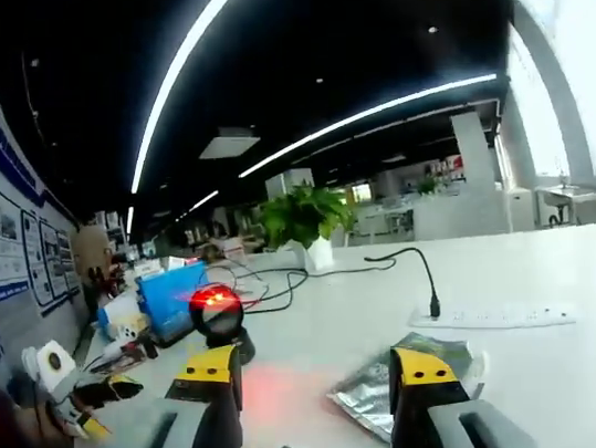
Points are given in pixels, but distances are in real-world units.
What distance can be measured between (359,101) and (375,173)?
97.50 inches

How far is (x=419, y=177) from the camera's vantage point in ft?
16.106

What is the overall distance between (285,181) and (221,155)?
196.4 centimetres

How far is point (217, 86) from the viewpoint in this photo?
96.37 inches

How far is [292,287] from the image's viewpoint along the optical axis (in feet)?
2.327

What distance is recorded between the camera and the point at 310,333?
1.288 ft

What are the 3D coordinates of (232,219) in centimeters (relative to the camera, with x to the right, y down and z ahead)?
(-168.8, -12.6, 590.4)

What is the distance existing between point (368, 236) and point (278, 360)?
14.130 ft

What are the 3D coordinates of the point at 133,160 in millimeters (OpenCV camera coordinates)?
(-3083, -1197, 3444)

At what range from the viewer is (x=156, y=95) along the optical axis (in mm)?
1923

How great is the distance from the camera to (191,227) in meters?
5.833

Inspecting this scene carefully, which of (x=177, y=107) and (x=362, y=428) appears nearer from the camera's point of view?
(x=362, y=428)

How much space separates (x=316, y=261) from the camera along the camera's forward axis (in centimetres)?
81.9

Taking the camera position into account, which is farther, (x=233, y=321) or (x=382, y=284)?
(x=382, y=284)

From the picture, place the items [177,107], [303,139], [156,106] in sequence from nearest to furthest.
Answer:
[156,106] → [177,107] → [303,139]

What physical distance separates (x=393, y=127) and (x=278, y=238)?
4840 millimetres

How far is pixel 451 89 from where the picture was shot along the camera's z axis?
115.78 inches
